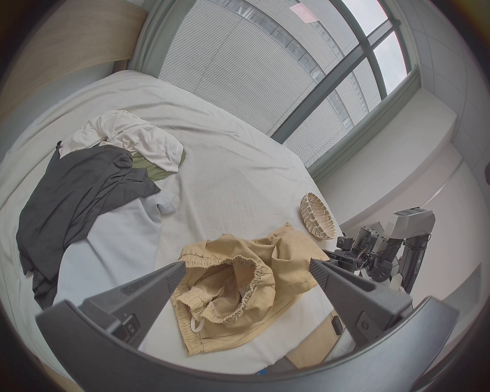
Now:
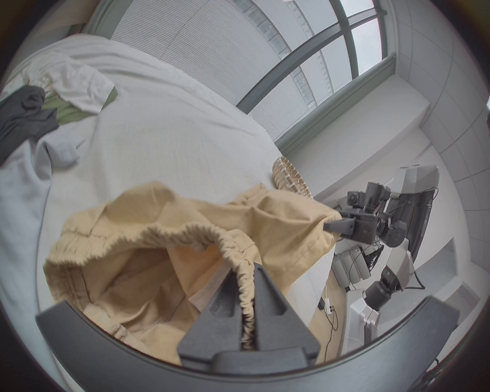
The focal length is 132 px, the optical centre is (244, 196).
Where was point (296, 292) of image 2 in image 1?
[304, 303]
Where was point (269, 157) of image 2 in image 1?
[299, 189]
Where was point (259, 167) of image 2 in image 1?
[289, 203]
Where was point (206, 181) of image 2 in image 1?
[249, 220]
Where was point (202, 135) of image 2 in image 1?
[246, 182]
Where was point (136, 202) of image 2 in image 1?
[222, 242]
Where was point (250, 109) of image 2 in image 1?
[285, 139]
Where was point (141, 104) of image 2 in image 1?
[203, 161]
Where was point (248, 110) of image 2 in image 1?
[284, 140]
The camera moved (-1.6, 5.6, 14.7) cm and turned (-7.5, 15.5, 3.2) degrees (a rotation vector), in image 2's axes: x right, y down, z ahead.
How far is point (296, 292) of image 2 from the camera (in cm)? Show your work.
Same point in image 1: (304, 303)
Lens distortion: too large to triangulate
Depth ≈ 26.5 cm
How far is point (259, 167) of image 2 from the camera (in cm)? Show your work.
Same point in image 1: (289, 203)
Lens distortion: small
With the camera's turn undone = (289, 203) rotated by (7.5, -15.5, -3.2) degrees = (252, 184)
Parallax in y = 184 - 167 = 17 px
Pixels from centre = 184 - 196 = -12 px
Depth = (focal length * move down - pixels from centre * move ahead) / parallax = (132 * 5.6 - (-12) * 14.7) / 17 = (739.2 - (-176.4)) / 17 = 915.6 / 17 = 53.9 cm
